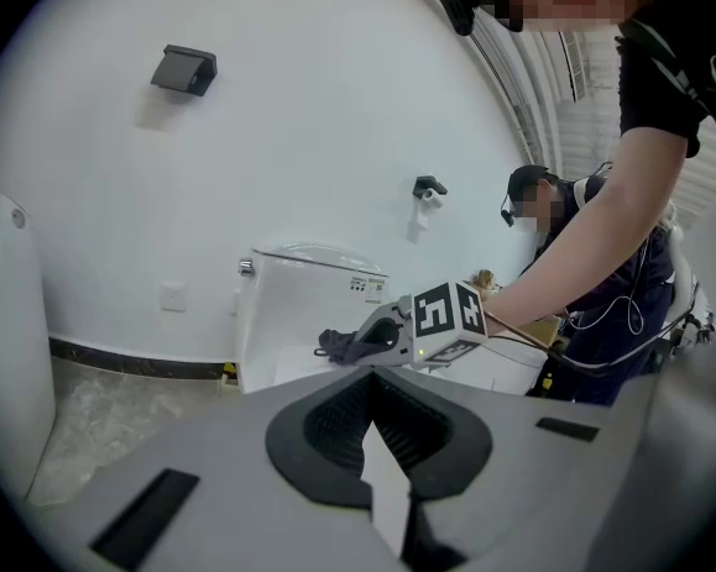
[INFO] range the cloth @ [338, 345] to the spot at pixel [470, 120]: 1.663 metres
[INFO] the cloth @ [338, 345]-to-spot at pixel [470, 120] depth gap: 0.611 metres
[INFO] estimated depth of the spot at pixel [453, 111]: 0.828 metres
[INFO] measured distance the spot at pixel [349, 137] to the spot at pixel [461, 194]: 0.880 metres
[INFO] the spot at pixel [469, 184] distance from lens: 1.099 metres
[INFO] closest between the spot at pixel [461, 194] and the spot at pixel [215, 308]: The spot at pixel [215, 308]
